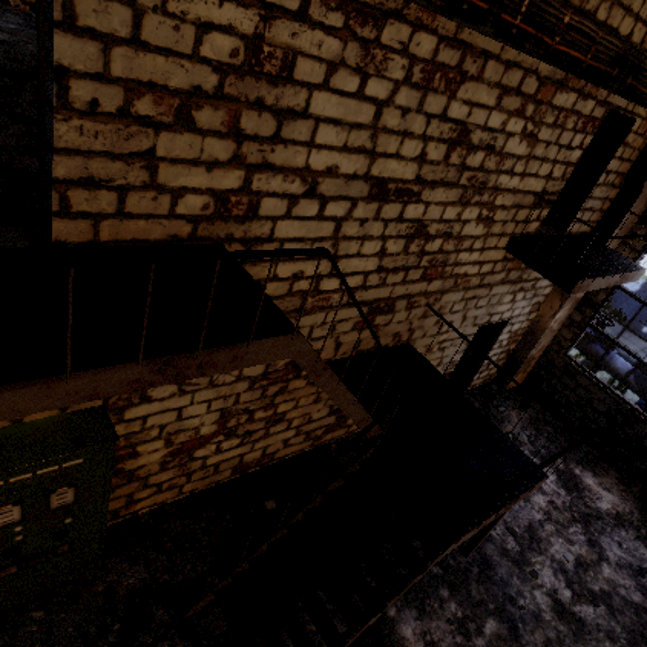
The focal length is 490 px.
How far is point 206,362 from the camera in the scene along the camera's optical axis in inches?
142

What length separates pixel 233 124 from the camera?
13.6ft

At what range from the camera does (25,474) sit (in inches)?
177

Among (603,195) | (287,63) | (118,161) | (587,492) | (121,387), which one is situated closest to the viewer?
(121,387)

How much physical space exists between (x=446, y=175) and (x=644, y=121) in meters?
4.93

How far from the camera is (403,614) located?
684 cm

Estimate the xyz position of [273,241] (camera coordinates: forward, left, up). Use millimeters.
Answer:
(5209, 516, 862)

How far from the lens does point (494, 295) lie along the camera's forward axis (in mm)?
9257

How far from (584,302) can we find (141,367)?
1076 cm

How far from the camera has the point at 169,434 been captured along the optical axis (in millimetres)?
6226

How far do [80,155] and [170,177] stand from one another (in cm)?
69

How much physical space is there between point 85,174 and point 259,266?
197 centimetres

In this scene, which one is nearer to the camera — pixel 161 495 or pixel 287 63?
pixel 287 63

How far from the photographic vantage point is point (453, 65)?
16.7 feet

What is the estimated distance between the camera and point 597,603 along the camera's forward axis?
25.7 ft

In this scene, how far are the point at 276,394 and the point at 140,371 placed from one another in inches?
152

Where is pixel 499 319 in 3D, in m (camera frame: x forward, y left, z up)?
(10.15, -3.70, 0.08)

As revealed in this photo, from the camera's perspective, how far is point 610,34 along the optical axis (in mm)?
6186

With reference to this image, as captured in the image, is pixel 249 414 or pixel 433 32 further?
pixel 249 414

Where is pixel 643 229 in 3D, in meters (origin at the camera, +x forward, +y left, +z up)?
(10.04, -6.75, 1.99)

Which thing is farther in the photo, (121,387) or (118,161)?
(118,161)

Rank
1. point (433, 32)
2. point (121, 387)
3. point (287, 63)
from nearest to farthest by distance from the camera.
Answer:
point (121, 387)
point (287, 63)
point (433, 32)

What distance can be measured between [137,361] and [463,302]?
21.8 ft
